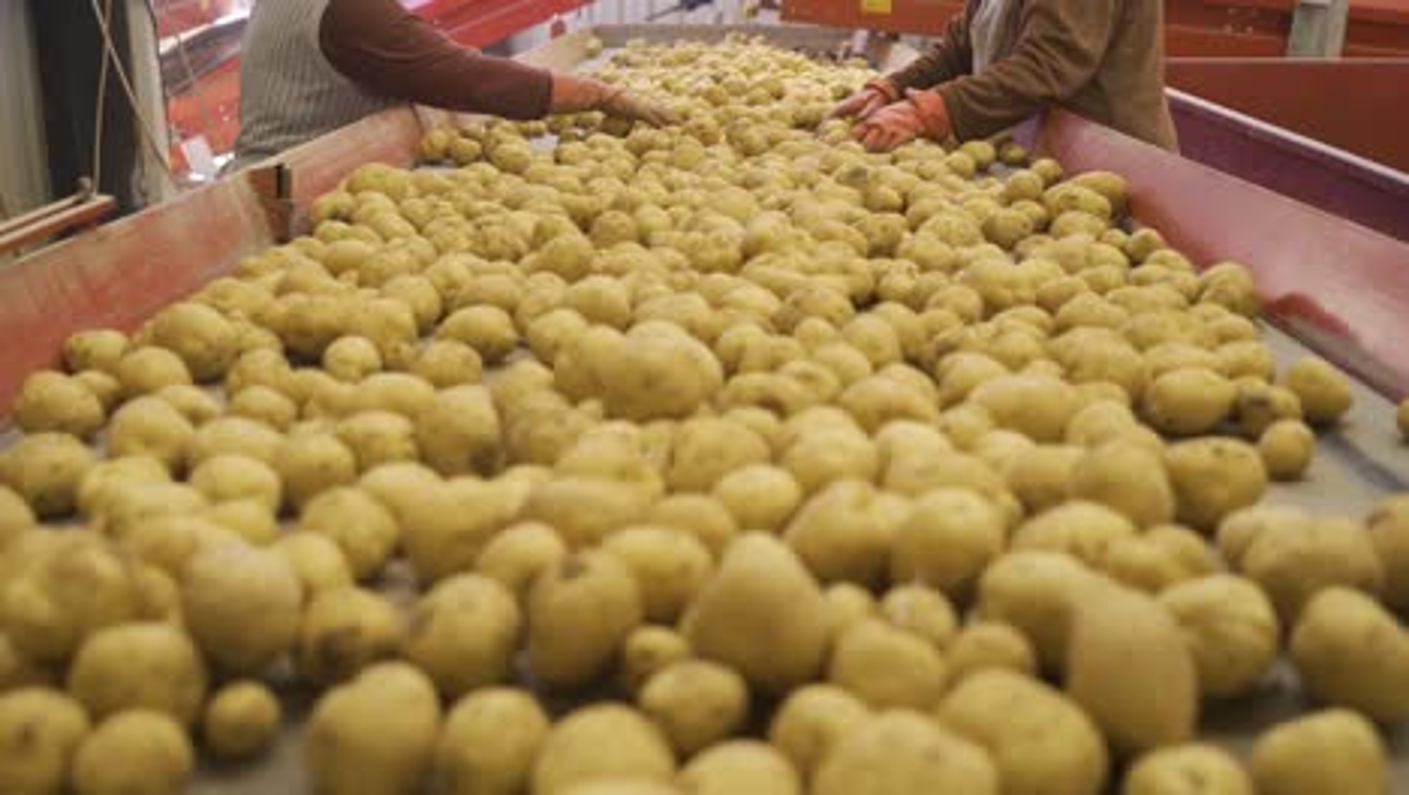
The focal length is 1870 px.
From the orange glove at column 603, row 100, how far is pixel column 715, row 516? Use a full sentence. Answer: The distance from the orange glove at column 603, row 100 to pixel column 715, row 516 is 1.34 metres.
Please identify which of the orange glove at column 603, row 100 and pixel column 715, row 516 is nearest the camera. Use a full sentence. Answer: In this photo, of the orange glove at column 603, row 100 and pixel column 715, row 516, the one closer to the camera is pixel column 715, row 516.
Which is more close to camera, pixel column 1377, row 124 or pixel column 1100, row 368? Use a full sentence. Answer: Between pixel column 1377, row 124 and pixel column 1100, row 368, the lens is nearest to pixel column 1100, row 368.
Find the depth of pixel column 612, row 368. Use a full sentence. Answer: The distance between the lens and pixel column 612, row 368 is 1.49 metres.
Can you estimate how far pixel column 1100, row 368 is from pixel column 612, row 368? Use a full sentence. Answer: The distance from pixel column 612, row 368 to pixel column 1100, row 368 is 0.42 metres.
